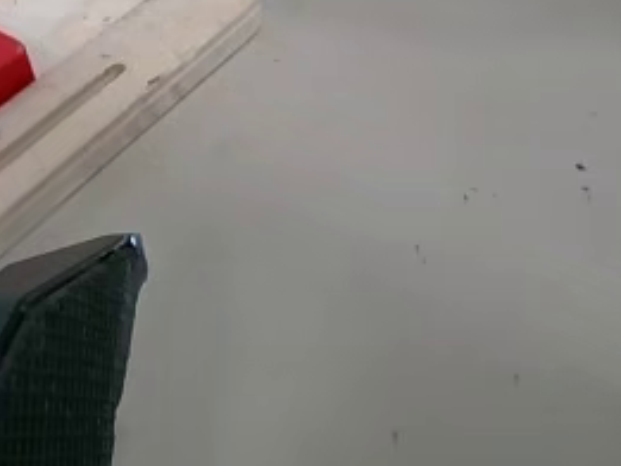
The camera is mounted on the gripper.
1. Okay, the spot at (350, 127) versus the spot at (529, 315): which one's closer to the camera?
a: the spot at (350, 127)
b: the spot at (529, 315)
b
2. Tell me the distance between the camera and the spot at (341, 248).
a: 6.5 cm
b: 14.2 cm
b
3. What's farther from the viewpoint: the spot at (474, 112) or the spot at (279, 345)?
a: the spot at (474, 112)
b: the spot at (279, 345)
a
